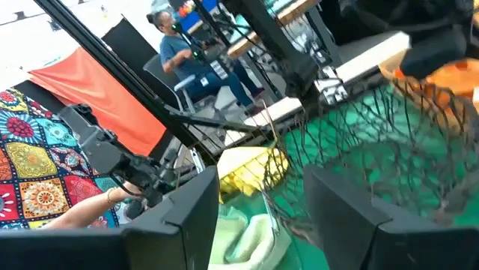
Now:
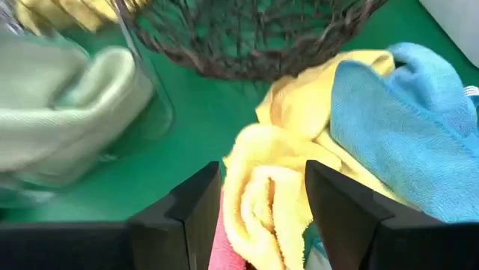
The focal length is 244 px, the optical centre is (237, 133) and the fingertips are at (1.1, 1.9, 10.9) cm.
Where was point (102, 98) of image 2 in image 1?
[253, 255]
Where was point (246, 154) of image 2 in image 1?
out of view
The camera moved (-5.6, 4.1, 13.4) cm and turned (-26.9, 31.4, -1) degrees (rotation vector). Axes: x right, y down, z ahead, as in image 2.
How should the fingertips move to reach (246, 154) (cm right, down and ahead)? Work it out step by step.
In image 1: out of view, so can't triangulate
Estimated depth ≈ 20.2 cm
Right of the camera = (x - centre x) * depth / focal length = (246 - 237) * 20.2 / 244 = 0.7 cm
Down from the camera = (y - centre y) * depth / focal length = (154 - 133) * 20.2 / 244 = 1.7 cm
Offset = (right, down, depth) - fingertips = (0.7, 1.7, 20.2) - (1.1, 1.9, 10.9) = (-0.4, -0.2, 9.3) cm
Between the fingers? no
